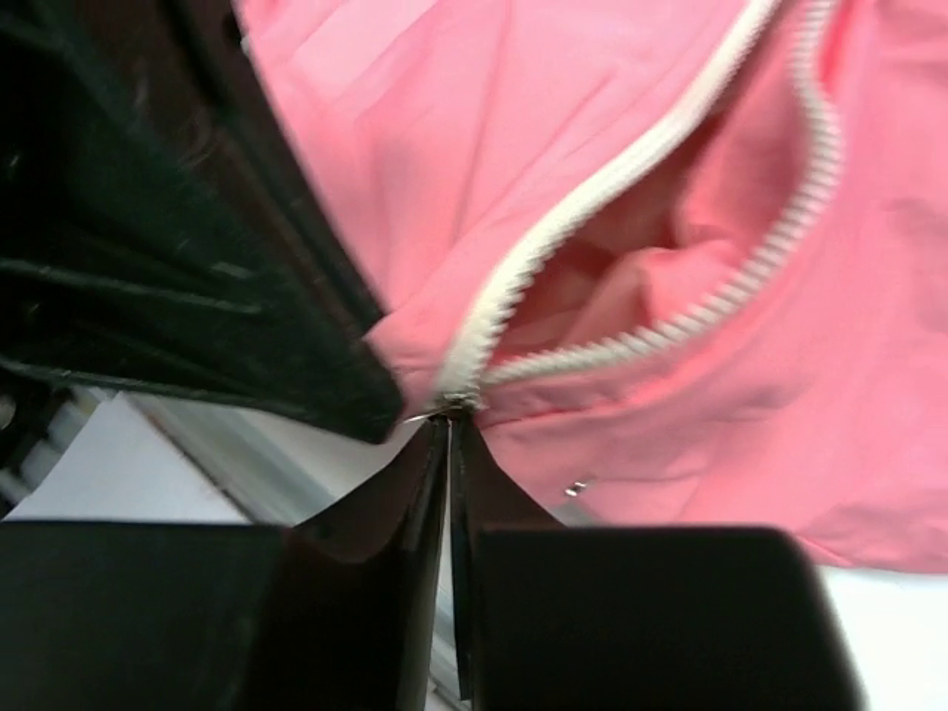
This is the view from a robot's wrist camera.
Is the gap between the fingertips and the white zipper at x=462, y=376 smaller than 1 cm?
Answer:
No.
